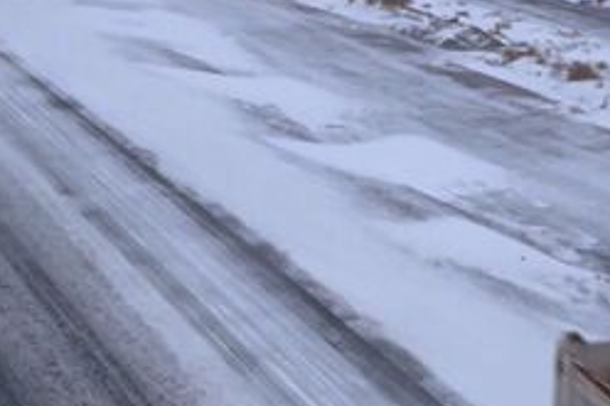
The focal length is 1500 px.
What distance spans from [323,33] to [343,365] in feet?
53.0

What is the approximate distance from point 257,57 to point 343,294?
39.0 ft

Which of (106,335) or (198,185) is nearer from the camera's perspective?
(106,335)

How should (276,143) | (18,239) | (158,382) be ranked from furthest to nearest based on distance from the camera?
(276,143), (18,239), (158,382)

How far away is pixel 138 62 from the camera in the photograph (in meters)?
25.3

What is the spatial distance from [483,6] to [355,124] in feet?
35.9

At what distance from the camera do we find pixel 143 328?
13.8 meters

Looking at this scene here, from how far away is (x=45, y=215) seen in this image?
56.1 feet

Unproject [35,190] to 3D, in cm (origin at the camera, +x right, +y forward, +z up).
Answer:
(-327, 1808, 15)

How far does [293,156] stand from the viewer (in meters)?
19.8

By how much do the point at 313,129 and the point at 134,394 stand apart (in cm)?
934

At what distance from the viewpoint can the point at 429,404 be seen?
12.4 meters

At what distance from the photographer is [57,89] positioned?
76.5ft

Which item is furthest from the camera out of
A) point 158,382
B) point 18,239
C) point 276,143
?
point 276,143

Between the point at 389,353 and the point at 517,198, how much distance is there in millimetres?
5301

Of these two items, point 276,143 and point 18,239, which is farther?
point 276,143

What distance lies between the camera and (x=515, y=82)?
24555mm

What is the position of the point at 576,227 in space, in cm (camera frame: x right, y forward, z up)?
(308, 1711, -28)

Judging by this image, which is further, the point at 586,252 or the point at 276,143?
the point at 276,143

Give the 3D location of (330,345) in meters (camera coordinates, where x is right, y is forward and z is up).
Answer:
(0.23, 13.53, -1.28)

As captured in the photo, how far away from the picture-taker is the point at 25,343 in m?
13.5

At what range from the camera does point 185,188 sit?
18275 mm

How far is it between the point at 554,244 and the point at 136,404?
19.7 feet
